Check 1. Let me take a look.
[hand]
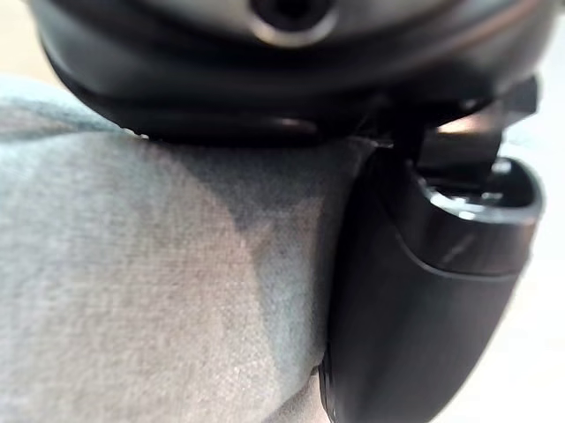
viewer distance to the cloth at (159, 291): 5.3 cm.
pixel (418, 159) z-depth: 5.2 cm.
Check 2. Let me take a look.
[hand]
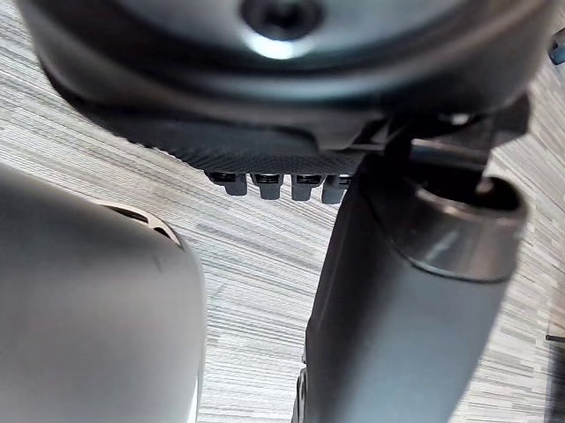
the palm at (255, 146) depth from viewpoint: 5.0 cm.
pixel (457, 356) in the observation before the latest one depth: 6.0 cm.
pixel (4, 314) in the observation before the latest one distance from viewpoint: 4.3 cm.
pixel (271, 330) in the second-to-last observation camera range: 6.5 cm.
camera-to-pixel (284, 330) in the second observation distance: 61.1 cm.
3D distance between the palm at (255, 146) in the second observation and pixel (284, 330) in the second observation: 61.8 cm.
